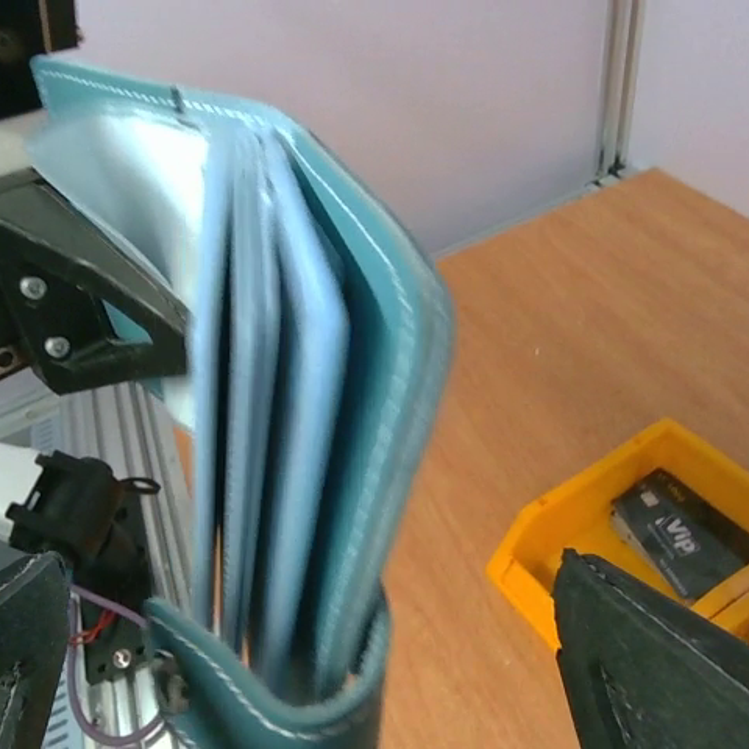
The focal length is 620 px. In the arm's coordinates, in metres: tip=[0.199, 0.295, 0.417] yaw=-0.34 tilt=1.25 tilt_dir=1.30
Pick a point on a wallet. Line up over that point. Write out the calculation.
Wallet: at (273, 245)
Where the gripper would land: (310, 587)
Offset right in the picture: about 0.005 m (as if seen from straight overhead; perspective puts the point's pixel left of the landing spot)
Offset up in the picture: about 0.029 m
Picture right, in the arm's axes = (cos(yaw), sin(yaw)) = (cos(-0.34), sin(-0.34)) = (0.943, -0.333)
Picture up, in the arm's axes = (-sin(yaw), cos(yaw)) = (0.333, 0.943)
Move = offset right * picture right + offset up * picture up = 0.005 * (0.943, -0.333) + 0.029 * (0.333, 0.943) = (0.014, 0.026) m
New position = tip + move = (0.199, 0.295) + (0.014, 0.026) = (0.213, 0.321) m
Distance to move = sqrt(0.014^2 + 0.026^2) = 0.030 m
Already lined up (within 0.02 m)? 0.030 >= 0.02, so no
